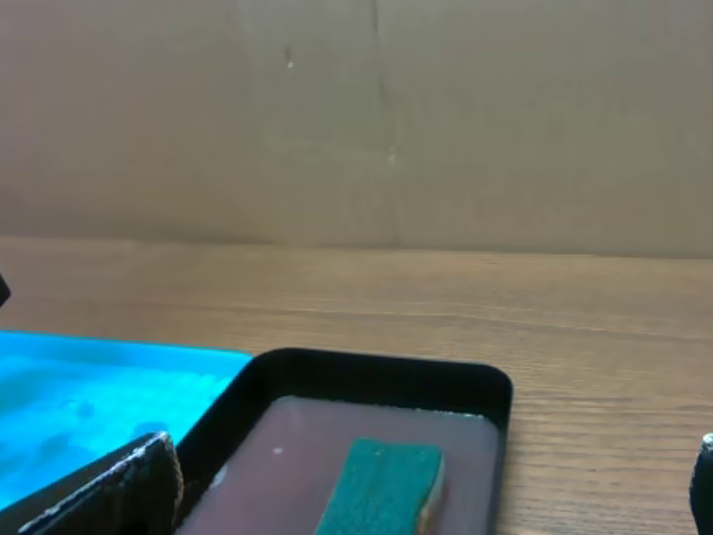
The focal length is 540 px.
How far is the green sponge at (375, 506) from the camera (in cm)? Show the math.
Physical size ≈ 5.1 cm
Endpoints: (332, 495), (426, 521)
Size in pixels = √((426 - 332)² + (521 - 495)²) = 98 px
Distance = focal length × physical size / size in pixels = 540 × 5.1 / 98 = 28.1 cm
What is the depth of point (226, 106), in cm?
61.8
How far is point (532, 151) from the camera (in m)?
0.573
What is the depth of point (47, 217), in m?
0.773
